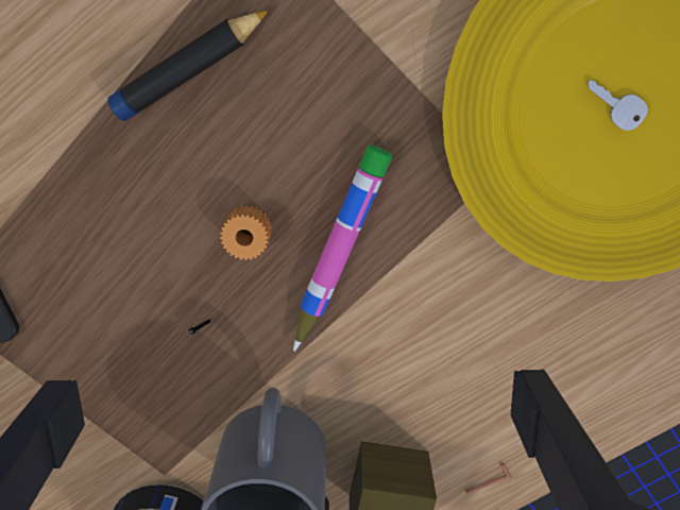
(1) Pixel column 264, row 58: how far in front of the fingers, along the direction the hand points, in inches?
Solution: 10.7 inches
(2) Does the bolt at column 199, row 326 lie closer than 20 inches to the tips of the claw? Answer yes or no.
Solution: Yes
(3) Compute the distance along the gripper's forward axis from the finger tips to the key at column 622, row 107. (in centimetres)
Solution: 25.9 centimetres
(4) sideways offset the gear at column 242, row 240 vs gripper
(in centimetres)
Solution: 4.8 centimetres left
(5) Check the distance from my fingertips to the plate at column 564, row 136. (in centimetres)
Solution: 30.4 centimetres
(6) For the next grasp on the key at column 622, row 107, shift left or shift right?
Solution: Right
